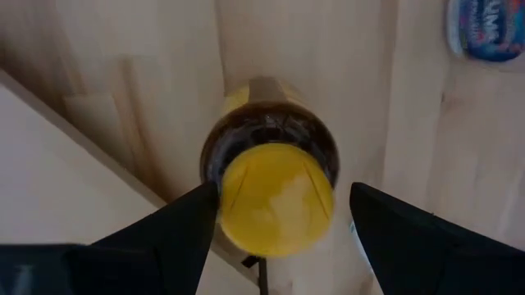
Given the shelf board and the yellow-capped amber bottle, return the one closer to the camera.
=> the yellow-capped amber bottle
2.3 centimeters of clearance, enough for the yellow cap?
=> no
Estimate the camera's range to the yellow cap.
=> 9.9 centimeters
Measure the straight-line distance from the yellow-capped amber bottle @ (275, 197) to the yellow cap @ (238, 201).
=> 1.4 centimeters
